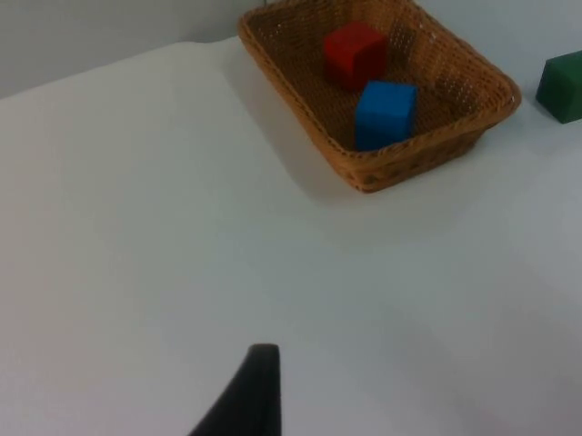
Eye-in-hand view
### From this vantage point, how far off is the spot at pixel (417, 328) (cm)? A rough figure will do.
44 centimetres

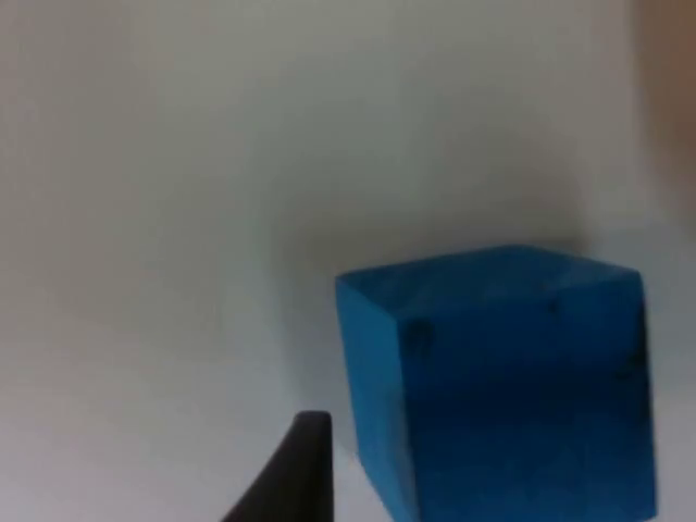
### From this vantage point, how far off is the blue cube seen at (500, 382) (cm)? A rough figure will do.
12 centimetres

